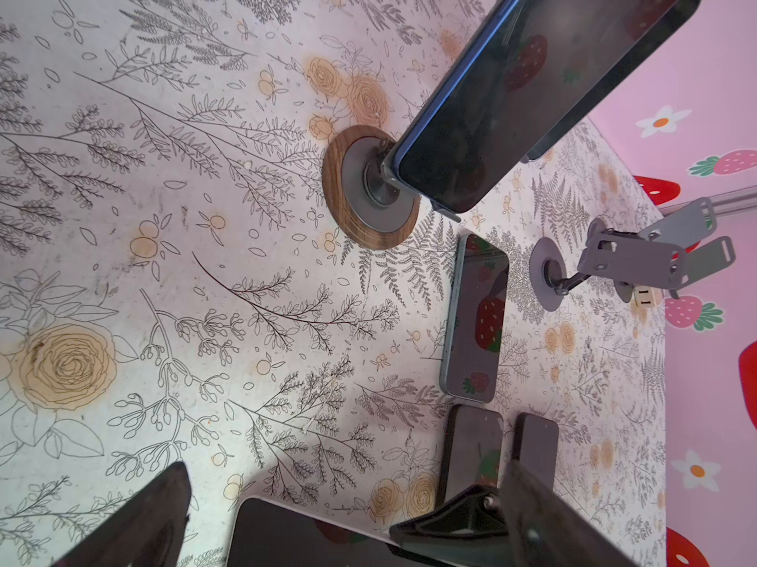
After a vertical cut through the gripper's center, which piece, left or right, should I keep to get rid of the dark phone at (472, 450)? left
From the wrist camera's view, which side of the blue-edged phone at (548, 54) faces away from the gripper: left or right? right
